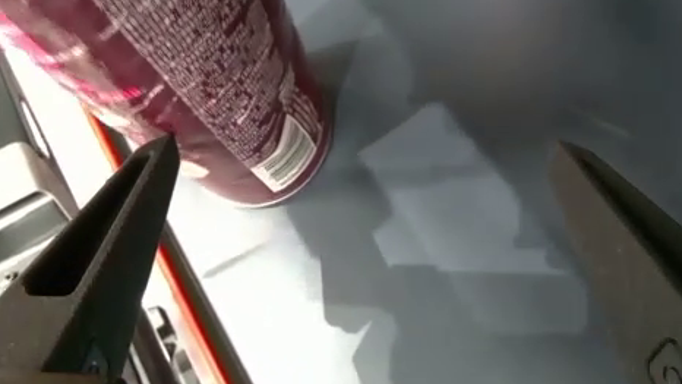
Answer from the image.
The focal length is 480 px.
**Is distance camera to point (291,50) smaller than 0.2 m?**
yes

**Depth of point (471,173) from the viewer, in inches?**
roughly 8.2 in

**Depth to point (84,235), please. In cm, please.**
roughly 8.8 cm

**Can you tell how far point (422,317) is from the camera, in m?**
roughly 0.199 m

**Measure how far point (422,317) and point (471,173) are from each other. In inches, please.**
roughly 2.5 in

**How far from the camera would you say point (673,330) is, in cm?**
roughly 7.9 cm

